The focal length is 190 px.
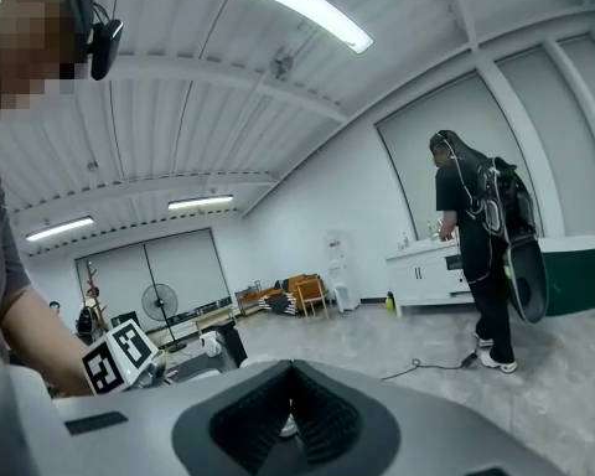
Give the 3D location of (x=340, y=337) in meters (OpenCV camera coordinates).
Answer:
(0.520, 1.171, 1.989)

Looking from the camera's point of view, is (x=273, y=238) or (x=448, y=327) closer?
(x=448, y=327)

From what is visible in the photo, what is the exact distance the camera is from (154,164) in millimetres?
2231

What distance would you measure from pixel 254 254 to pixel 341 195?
3.189 meters

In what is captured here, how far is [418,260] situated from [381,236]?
34.38 inches

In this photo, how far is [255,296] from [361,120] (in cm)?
431.4

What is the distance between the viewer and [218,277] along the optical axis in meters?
4.690

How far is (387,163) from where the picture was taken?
2447mm

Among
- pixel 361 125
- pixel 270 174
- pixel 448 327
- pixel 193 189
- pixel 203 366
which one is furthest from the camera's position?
pixel 270 174

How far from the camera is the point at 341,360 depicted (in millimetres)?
1520

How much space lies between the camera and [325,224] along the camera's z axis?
3.349 metres

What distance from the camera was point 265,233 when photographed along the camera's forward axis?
15.489 feet

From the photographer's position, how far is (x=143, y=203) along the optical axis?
2981 mm

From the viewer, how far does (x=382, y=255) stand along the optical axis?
263.4cm

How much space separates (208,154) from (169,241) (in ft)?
9.214

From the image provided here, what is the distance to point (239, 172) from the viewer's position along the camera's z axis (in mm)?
3452

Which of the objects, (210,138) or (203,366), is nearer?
(203,366)

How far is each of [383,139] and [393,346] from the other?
2.655 metres

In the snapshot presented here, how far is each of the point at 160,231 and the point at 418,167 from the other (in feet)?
17.335

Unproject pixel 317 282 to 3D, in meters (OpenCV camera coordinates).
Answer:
(0.351, 0.741, 3.093)

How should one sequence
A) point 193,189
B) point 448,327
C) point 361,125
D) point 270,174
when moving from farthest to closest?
point 270,174 > point 193,189 > point 361,125 > point 448,327

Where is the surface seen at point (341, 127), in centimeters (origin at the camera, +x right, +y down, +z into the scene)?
(64.2, -165.0, 261.2)

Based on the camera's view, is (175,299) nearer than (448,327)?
No
